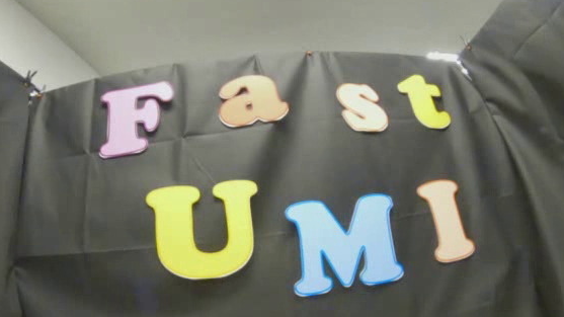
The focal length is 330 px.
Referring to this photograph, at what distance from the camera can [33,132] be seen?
3.663 feet

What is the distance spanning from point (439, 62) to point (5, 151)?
6.326 feet

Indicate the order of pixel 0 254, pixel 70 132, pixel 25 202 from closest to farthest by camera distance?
pixel 0 254
pixel 25 202
pixel 70 132

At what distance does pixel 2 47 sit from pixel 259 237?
2.403 meters

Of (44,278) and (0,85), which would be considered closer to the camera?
(44,278)

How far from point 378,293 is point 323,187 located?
0.407 meters

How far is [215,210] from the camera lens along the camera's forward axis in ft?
3.182

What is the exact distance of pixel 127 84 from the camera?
1.267m

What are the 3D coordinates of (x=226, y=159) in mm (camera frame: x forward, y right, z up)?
(1055, -182, -3)

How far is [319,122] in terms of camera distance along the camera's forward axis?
112.7 centimetres

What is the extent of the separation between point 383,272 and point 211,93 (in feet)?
3.033

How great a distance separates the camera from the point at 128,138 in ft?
3.631

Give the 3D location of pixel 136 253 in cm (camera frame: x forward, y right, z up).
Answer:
(87.5, -44.4, -32.7)

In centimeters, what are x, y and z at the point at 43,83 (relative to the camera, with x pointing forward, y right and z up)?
(131.4, -117.3, 52.6)

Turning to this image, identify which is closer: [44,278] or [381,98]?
[44,278]

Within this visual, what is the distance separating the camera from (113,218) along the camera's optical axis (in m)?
0.931

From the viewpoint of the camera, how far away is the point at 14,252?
835 mm

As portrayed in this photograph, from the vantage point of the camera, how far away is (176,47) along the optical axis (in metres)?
2.908

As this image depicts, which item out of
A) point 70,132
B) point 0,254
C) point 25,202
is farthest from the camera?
point 70,132

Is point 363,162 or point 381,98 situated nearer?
point 363,162

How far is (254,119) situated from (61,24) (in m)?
2.567

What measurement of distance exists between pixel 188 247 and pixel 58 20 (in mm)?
2839

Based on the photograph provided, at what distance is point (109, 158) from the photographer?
1.058m
